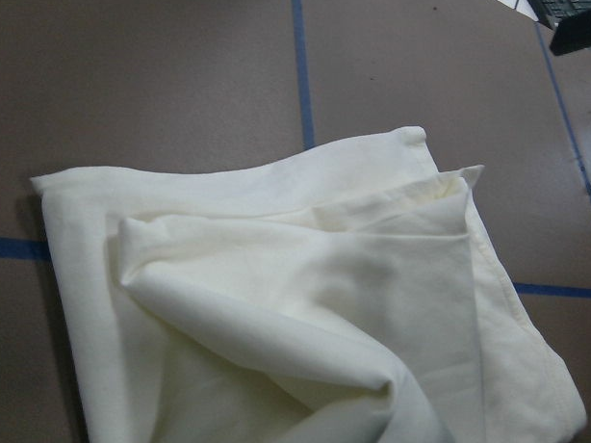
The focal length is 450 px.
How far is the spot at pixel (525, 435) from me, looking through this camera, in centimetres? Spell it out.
thirty-three centimetres

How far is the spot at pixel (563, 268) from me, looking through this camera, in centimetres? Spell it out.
forty-five centimetres

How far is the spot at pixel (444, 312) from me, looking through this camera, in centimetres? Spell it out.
thirty-three centimetres

